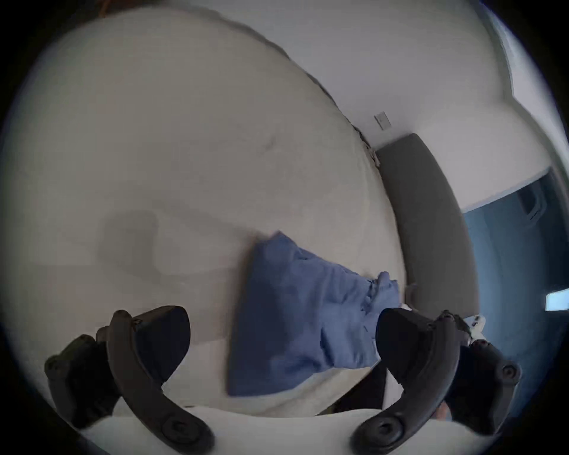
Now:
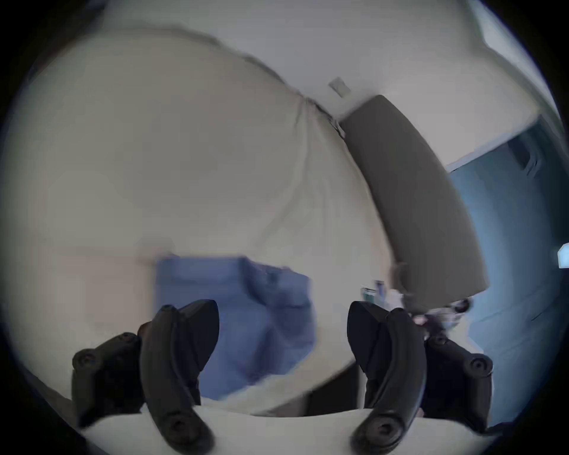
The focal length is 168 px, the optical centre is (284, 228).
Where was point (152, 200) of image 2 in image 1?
[298, 190]
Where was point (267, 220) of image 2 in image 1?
[357, 230]
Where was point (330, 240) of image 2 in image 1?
[381, 256]
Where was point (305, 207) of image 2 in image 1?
[369, 225]
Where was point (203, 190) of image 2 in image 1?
[326, 193]
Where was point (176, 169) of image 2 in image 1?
[308, 166]
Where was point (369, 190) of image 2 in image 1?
[393, 217]
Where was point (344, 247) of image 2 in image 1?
[386, 263]
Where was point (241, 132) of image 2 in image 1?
[332, 146]
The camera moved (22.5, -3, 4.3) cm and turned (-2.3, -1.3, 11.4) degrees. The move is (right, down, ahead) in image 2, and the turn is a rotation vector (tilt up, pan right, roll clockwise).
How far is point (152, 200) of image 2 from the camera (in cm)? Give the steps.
In image 1: (298, 190)
Lens distortion: too large to triangulate
Estimated depth ≈ 21.1 cm
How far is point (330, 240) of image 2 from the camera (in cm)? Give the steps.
In image 1: (381, 256)
Lens distortion: too large to triangulate
Estimated depth ≈ 47.0 cm
